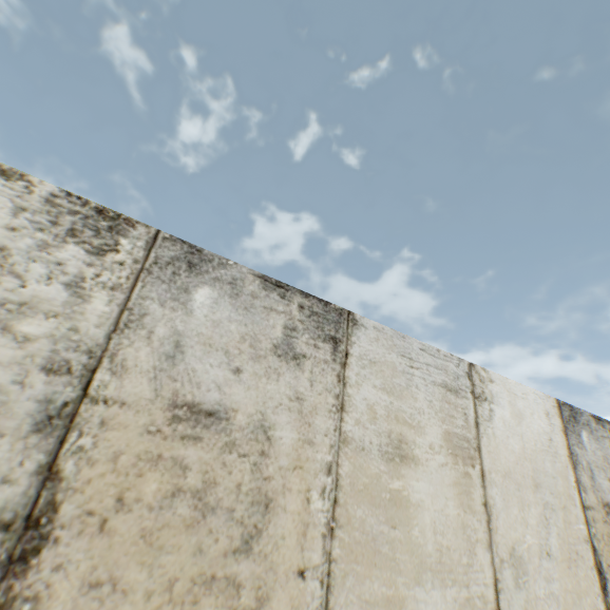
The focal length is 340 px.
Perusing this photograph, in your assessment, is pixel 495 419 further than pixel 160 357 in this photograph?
Yes

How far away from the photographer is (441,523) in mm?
1960

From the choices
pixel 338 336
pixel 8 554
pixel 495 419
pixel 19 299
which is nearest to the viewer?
pixel 8 554

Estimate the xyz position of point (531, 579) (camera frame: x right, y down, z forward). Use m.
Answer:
(1.48, 1.79, 2.14)

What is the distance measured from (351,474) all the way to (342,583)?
1.54ft

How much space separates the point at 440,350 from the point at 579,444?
1.83 metres

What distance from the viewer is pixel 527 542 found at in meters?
2.24

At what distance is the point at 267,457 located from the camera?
1612 millimetres

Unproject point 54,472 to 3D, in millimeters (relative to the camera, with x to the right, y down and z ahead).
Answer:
(-906, 608, 1220)

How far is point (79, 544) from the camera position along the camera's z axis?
1177 mm

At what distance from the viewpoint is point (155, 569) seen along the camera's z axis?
1.25m

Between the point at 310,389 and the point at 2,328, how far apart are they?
4.51ft

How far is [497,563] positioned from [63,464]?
97.0 inches

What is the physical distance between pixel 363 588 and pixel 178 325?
1.55 metres

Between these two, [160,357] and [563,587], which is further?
[563,587]

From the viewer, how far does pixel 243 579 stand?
1.37 m

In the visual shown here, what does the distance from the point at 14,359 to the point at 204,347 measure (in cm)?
71

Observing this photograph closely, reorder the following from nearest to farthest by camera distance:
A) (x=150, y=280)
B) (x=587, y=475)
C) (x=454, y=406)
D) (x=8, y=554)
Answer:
(x=8, y=554) → (x=150, y=280) → (x=454, y=406) → (x=587, y=475)

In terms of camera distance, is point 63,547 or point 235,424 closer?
point 63,547

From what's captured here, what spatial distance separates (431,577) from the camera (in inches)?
70.5

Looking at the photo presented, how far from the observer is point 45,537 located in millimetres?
1142

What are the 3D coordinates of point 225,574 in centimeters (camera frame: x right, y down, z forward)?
(-32, 110, 135)

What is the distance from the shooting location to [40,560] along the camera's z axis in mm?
1116
